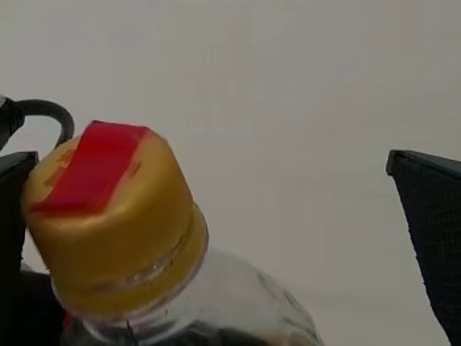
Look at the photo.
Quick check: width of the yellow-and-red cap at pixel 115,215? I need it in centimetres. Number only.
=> 2.7
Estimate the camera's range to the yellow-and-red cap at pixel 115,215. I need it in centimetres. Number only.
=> 8.1
